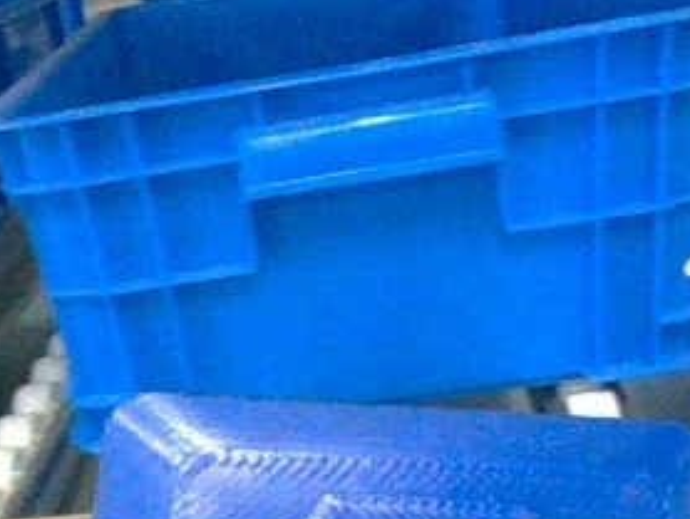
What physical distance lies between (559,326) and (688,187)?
0.078 metres

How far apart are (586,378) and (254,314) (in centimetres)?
15.7

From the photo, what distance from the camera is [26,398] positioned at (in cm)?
55.0

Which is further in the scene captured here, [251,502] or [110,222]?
[110,222]

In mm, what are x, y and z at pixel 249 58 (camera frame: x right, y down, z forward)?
(-77, -156, 819)

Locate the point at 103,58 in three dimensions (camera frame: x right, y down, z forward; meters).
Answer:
(-0.163, -0.133, 0.689)

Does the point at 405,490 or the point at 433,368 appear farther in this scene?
the point at 433,368

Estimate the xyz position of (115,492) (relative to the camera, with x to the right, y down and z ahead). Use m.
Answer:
(-0.015, 0.016, 0.065)

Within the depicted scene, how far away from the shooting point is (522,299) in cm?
44.6

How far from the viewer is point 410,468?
2.55 inches

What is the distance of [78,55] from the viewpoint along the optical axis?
61.4cm

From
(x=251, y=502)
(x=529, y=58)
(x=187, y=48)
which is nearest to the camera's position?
(x=251, y=502)

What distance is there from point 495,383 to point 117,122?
0.202 meters

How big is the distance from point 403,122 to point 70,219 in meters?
0.142

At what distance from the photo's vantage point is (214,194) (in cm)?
41.5

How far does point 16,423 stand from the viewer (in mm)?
520

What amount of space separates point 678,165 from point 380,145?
127 millimetres

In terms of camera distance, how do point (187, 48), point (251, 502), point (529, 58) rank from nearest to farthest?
point (251, 502), point (529, 58), point (187, 48)

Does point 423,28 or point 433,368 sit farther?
point 423,28

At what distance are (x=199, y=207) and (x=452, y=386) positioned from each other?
142mm

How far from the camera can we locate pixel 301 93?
0.403 metres

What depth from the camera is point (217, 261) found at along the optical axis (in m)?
0.426

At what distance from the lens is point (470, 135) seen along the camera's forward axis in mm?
403
